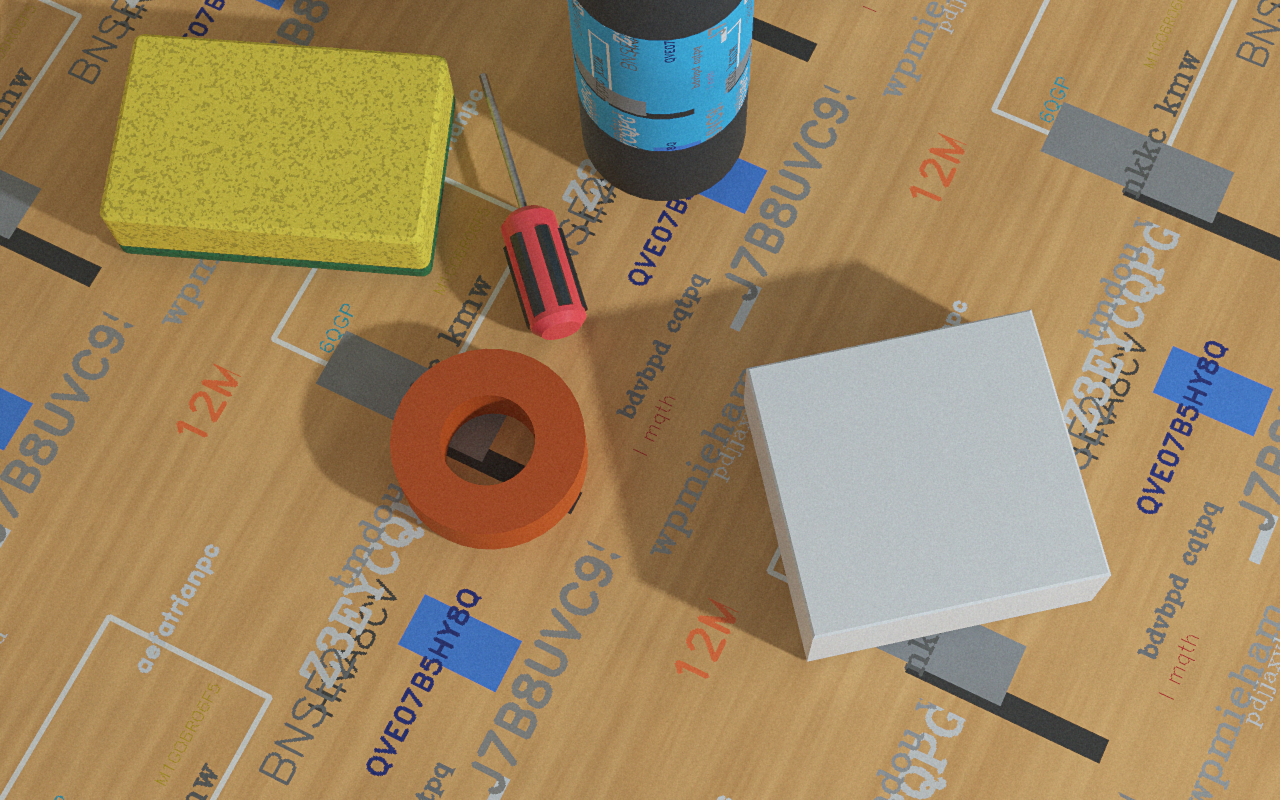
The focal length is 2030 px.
The point at (385, 254) and the sponge located at (280, 155) sit about 5.0 cm from each other.
Relative to the camera, the screwdriver located at (538, 255) sits at a depth of 70.3 cm.
From where the picture was taken, the box located at (922, 485) is about 65.7 cm away.
From the viewpoint of this photo, the sponge located at (280, 155) is 70.7 cm away.
The point at (1229, 583) lies at roughly 68.0 cm from the camera.
